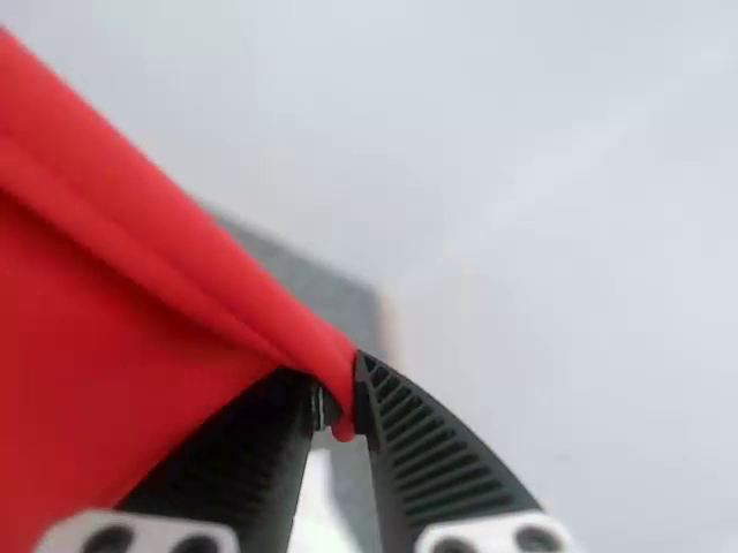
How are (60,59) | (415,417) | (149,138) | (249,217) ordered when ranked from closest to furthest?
1. (415,417)
2. (60,59)
3. (149,138)
4. (249,217)

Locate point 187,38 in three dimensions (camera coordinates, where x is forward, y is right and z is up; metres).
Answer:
(0.472, -0.174, 0.216)

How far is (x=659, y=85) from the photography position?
0.544m

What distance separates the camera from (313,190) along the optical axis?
61.9cm

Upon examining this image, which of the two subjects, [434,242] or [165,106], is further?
[434,242]

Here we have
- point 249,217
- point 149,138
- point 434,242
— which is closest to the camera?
point 149,138

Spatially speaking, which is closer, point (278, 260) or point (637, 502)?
point (637, 502)

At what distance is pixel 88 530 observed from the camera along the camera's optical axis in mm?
68

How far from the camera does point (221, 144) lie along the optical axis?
55.5cm

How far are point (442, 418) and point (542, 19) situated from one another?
48.7 centimetres

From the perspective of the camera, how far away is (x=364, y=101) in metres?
0.537

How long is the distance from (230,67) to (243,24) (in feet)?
0.141

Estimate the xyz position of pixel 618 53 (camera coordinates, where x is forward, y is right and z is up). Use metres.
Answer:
(0.522, 0.238, 0.224)

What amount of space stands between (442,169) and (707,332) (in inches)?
12.59

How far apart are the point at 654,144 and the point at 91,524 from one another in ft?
2.010

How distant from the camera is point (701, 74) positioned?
535 millimetres

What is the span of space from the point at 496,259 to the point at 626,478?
286 mm

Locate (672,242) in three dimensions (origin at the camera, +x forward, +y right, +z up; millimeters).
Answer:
(520, 291, 35)

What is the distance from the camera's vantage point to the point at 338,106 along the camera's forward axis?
0.537 meters

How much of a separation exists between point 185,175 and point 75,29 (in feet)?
0.554

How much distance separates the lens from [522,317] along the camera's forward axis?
62.2cm

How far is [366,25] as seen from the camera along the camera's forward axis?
47.6 centimetres

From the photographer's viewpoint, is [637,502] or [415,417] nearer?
[415,417]
